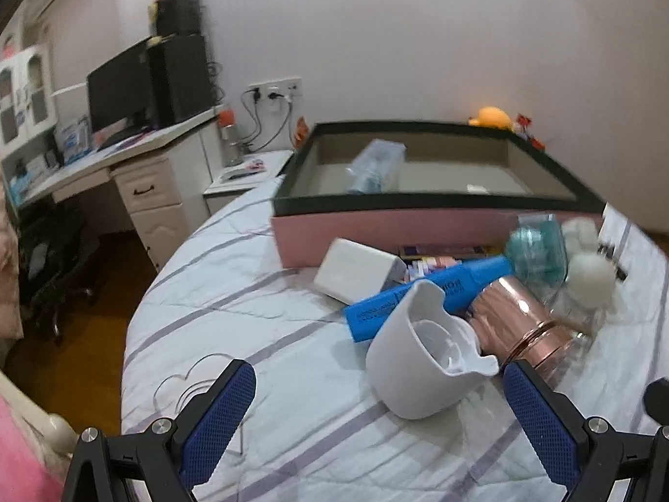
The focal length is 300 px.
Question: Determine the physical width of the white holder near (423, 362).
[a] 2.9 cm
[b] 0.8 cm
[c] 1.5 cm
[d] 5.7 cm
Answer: [d] 5.7 cm

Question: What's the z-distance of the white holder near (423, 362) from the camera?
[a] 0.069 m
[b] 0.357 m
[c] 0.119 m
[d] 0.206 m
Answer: [c] 0.119 m

